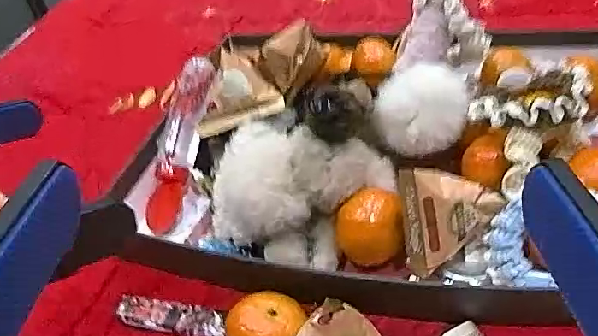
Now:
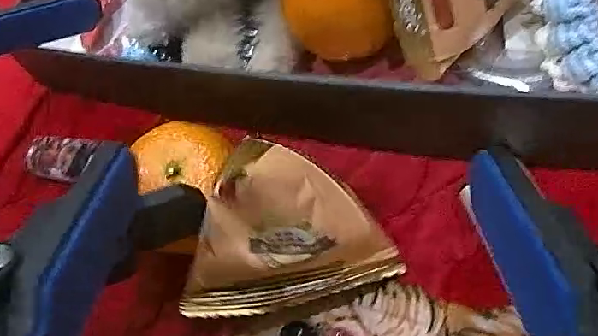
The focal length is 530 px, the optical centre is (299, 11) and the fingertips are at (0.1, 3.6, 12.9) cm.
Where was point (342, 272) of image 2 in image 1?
out of view
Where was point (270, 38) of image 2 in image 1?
[323, 248]
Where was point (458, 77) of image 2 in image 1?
[437, 276]
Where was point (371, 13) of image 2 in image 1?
[392, 239]
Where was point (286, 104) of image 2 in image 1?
[334, 289]
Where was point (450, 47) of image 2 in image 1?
[435, 260]
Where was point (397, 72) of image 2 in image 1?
[401, 272]
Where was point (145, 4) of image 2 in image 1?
[242, 222]
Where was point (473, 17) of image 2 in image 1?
[450, 246]
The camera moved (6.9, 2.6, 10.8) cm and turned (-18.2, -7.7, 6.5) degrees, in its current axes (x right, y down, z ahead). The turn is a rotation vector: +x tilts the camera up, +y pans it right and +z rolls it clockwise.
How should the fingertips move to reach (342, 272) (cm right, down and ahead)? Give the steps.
Match in image 1: out of view, so can't triangulate
Estimated depth ≈ 12.7 cm
Right of the camera ≈ 1.1 cm
Down from the camera ≈ 6.9 cm
From the fingertips = (right, down, depth) − fingertips = (1.1, 6.9, 12.7) − (0.1, 3.6, 12.9) = (1.0, 3.3, -0.2) cm
Between the fingers? no
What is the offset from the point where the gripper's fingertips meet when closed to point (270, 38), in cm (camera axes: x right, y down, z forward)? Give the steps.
Match in image 1: (323, 248)
Lens distortion: significant, but it mostly cancels in the depth
With the camera's turn undone = (323, 248) rotated by (18.2, 7.7, -6.5) degrees = (407, 60)
Disparity in x = 407 − 270 = 137 px
Pixels from centre = 407 − 299 = 108 px
Depth = (focal length × move right − pixels from centre × move ahead) ÷ disparity = (530 × 6.9 − 108 × 10.8) ÷ 137 = (3657 − 1166.4) ÷ 137 = 2490.6 ÷ 137 = 18.2 cm
Right of the camera = (x − centre x) × depth ÷ focal length = (270 − 299) × 18.2 ÷ 530 = -1.0 cm
Down from the camera = (y − centre y) × depth ÷ focal length = (38 − 11) × 18.2 ÷ 530 = 0.9 cm
From the fingertips = (right, down, depth) − fingertips = (-1.0, 0.9, 18.2) − (0.1, 3.6, 12.9) = (-1.1, -2.7, 5.3) cm
Between the fingers? no
